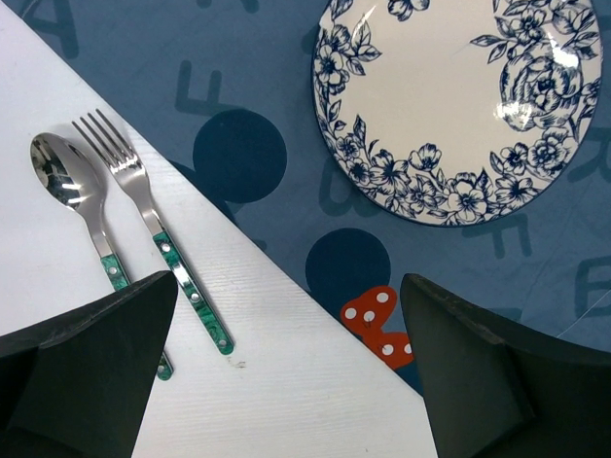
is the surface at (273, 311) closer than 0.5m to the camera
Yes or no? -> Yes.
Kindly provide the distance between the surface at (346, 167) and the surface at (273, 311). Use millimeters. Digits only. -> 133
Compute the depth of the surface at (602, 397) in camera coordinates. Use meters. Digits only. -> 0.051
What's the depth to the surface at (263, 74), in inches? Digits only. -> 11.3
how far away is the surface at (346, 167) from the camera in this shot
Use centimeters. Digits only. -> 28.0
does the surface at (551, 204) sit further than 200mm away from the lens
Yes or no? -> Yes.
